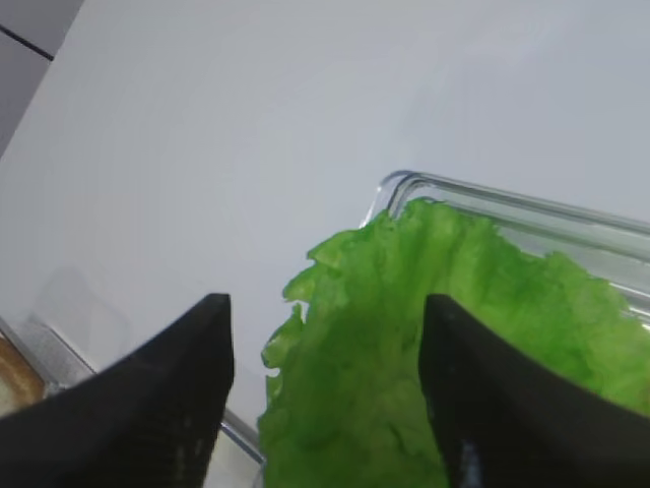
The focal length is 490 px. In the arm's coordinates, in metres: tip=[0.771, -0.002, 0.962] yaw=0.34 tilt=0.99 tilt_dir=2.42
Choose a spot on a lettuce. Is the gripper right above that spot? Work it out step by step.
Lettuce: at (343, 422)
Going straight down, the gripper lands at: (489, 385)
Error right in the picture ≈ -0.021 m
Error up in the picture ≈ -0.018 m
Picture right, in the arm's axes = (cos(yaw), sin(yaw)) = (cos(0.34), sin(0.34)) = (0.943, 0.333)
Picture up, in the arm's axes = (-sin(yaw), cos(yaw)) = (-0.333, 0.943)
Move = error right × picture right + error up × picture up = -0.021 × (0.943, 0.333) + (-0.018) × (-0.333, 0.943) = (-0.014, -0.024) m
Goal = tip + move = (0.771, -0.002) + (-0.014, -0.024) = (0.757, -0.026) m
Distance to move = √((-0.014)² + (-0.024)²) = 0.028 m
Lined up (within 0.02 m)? 0.028 ≥ 0.02, so no
